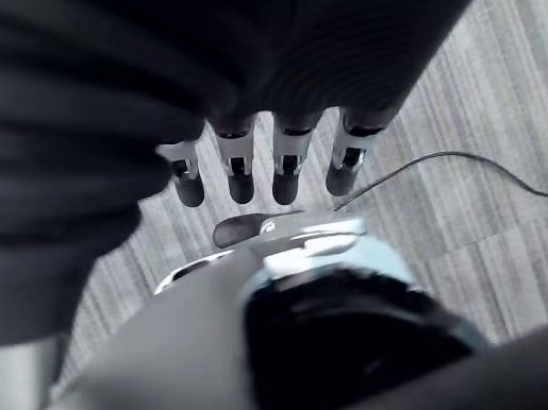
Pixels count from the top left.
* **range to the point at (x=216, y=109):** 7.5 centimetres
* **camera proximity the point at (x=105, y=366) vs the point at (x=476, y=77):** the point at (x=105, y=366)
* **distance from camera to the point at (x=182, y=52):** 5.7 centimetres
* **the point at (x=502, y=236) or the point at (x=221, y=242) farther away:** the point at (x=502, y=236)
